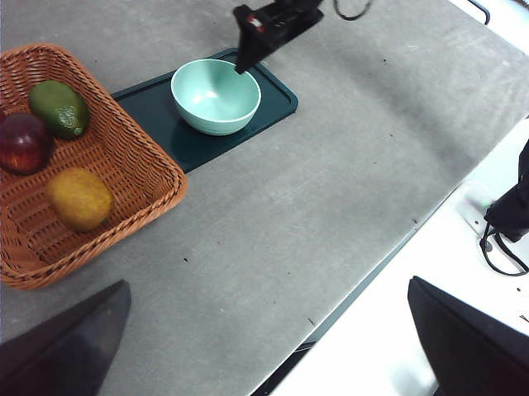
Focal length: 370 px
Input: Tell me the sideways offset of the dark red fruit at (25, 143) relative to the end effector.
a) right by 26 cm
b) left by 26 cm
Output: b)
Input: I need to point straight at the green fruit at (60, 108). How much left/right, how much up/down?
a) right by 24 cm / up by 2 cm
b) left by 24 cm / up by 2 cm
Output: b)
Input: Depth to the wicker basket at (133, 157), please.
a) 45 cm
b) 95 cm
Output: a)
Input: Relative to the TCP, is the yellowish fruit off to the right?
a) No
b) Yes
Output: a)
Input: Is the wicker basket further left than the gripper is?
a) No
b) Yes
Output: b)
